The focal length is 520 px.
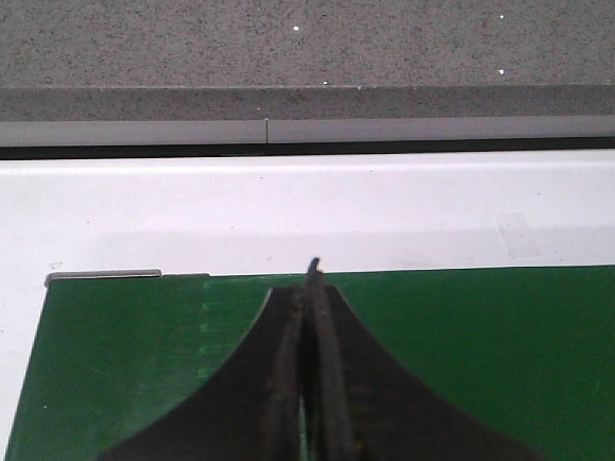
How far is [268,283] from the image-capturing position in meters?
0.368

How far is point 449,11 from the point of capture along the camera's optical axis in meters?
0.504

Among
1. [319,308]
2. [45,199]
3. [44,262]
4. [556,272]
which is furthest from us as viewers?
[45,199]

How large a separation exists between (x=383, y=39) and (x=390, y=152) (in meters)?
0.111

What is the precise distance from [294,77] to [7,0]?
287 millimetres

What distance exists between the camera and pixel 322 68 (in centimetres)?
45.2

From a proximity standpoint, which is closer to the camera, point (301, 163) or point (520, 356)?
point (520, 356)

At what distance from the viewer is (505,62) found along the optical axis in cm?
46.5

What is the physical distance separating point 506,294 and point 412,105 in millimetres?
186

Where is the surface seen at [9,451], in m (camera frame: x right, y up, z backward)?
(-0.172, -0.127, -0.307)

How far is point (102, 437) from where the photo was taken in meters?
0.312

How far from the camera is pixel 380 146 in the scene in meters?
0.532

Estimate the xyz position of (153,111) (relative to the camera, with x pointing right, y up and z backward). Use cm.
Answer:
(-13.4, 10.4, -44.8)

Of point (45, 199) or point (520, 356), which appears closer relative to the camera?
point (520, 356)

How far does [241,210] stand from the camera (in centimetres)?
48.1

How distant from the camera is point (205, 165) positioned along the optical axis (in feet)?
1.664

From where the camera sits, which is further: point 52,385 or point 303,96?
point 303,96

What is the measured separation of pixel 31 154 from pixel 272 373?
51.1cm

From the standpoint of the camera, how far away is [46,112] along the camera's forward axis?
17.47 inches

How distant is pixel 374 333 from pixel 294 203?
0.175 metres

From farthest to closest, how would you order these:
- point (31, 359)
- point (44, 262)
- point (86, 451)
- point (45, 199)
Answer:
point (45, 199), point (44, 262), point (31, 359), point (86, 451)

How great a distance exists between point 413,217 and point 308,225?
99 millimetres

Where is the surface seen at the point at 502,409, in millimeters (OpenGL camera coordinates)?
(119, -109, -329)
